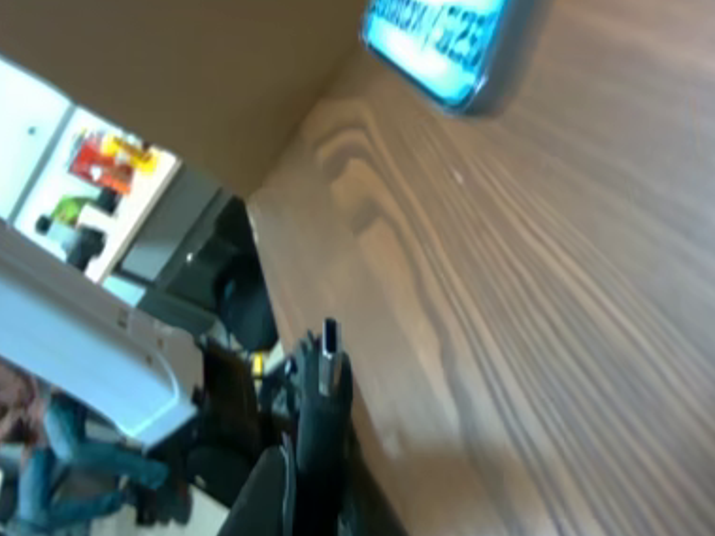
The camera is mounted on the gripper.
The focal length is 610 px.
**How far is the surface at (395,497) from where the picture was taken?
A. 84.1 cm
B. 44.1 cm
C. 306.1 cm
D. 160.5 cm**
B

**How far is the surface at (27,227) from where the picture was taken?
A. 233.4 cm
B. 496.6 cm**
A

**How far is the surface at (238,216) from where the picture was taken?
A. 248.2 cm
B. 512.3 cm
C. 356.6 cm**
A

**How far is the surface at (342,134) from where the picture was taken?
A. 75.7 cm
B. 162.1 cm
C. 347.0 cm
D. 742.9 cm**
A

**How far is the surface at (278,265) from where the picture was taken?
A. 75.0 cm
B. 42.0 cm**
A

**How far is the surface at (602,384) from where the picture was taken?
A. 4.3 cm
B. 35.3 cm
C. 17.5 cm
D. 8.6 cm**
B

